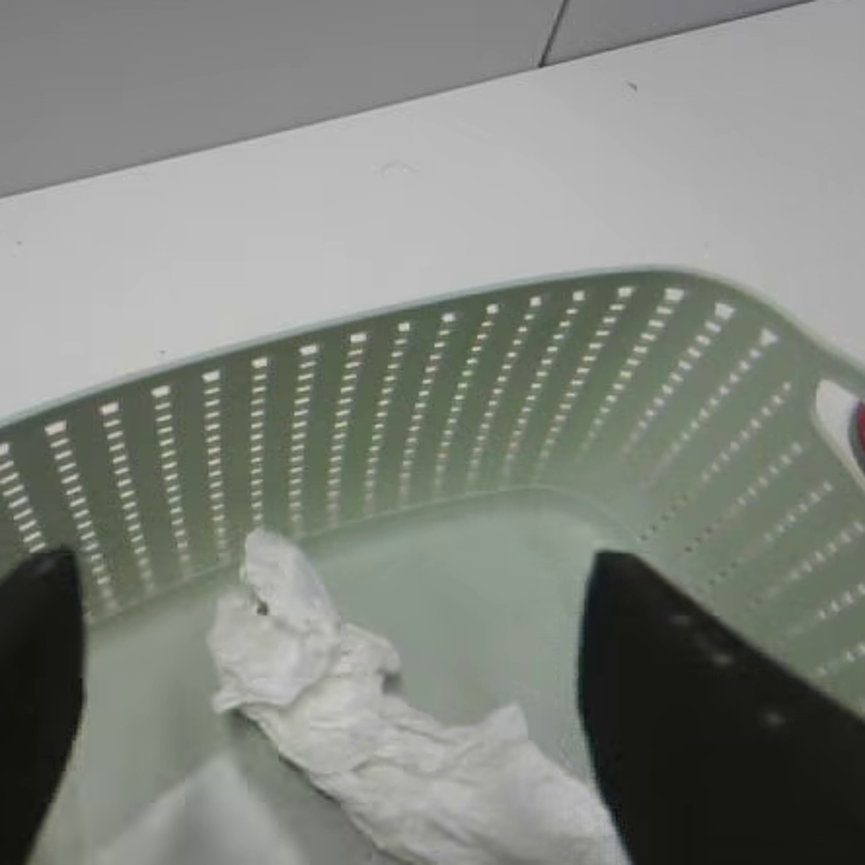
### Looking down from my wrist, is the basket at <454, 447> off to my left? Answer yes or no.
no

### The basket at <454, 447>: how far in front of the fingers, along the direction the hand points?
18.4 centimetres

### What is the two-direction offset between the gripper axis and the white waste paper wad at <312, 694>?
0.4 centimetres to the left and 10.6 centimetres down

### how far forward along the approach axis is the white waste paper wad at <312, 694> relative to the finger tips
11.8 centimetres

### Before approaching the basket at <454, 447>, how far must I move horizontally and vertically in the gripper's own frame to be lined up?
4.2 centimetres to the right and 6.1 centimetres down

